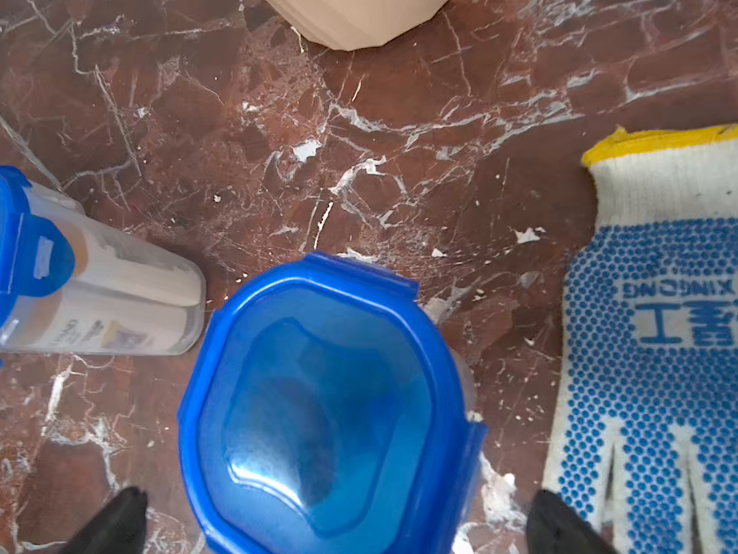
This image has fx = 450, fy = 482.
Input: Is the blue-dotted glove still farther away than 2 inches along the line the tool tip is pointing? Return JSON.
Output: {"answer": true}
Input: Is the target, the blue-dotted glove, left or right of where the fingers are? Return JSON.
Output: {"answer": "right"}
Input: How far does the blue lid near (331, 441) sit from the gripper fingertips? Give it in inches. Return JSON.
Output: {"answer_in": 1.0}
